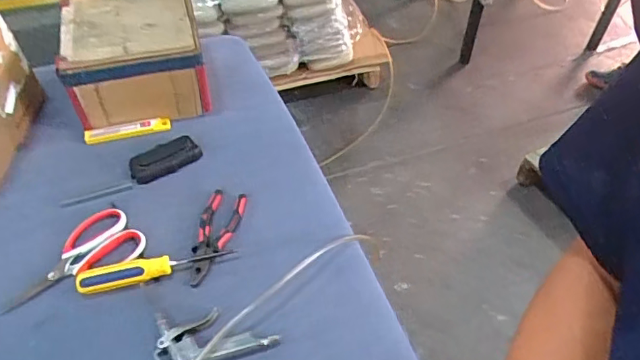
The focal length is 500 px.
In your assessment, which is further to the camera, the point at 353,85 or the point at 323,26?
the point at 353,85

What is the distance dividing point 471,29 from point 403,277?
3.637ft

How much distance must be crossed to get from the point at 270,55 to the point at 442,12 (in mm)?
746

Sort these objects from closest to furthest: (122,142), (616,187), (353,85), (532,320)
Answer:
(616,187), (532,320), (122,142), (353,85)

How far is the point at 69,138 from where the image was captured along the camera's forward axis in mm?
835

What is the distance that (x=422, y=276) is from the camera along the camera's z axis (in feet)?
4.974

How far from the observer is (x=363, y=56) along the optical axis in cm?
201.2

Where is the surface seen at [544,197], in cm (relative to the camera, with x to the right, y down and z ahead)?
(75.5, 5.8, 168.3)

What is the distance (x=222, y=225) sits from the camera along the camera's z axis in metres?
0.707

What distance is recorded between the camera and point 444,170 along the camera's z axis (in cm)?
176.0

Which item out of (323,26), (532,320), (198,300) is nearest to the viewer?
(532,320)

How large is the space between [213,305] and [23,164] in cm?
43.0

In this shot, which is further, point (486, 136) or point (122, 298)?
point (486, 136)

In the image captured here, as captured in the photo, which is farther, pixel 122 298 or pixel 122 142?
pixel 122 142

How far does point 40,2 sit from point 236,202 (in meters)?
1.545

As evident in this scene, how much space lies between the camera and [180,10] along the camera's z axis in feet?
2.905

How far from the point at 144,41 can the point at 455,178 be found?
1193 mm

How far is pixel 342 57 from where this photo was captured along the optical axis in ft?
6.308

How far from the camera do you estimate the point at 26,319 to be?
2.072 ft

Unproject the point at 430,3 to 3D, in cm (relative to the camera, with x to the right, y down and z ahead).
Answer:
(46.5, -74.4, 211.5)

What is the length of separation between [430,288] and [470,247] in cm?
20.2

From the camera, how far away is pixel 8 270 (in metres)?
0.694

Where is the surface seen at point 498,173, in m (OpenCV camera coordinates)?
(0.608, -0.022, 1.709)
